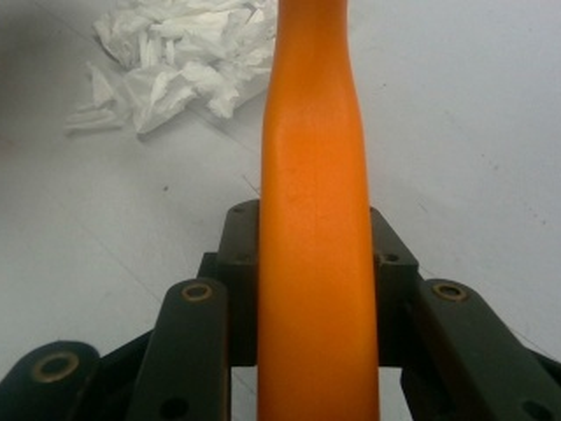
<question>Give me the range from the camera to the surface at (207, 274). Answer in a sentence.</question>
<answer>The estimated depth of the surface at (207, 274) from the camera is 8.5 cm.</answer>
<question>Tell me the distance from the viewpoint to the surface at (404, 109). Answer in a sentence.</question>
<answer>The surface at (404, 109) lies at roughly 22.0 cm from the camera.</answer>
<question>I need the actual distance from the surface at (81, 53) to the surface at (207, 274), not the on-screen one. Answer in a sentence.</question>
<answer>The estimated distance from the surface at (207, 274) to the surface at (81, 53) is 24.3 cm.</answer>
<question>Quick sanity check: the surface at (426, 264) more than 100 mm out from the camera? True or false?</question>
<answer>true</answer>
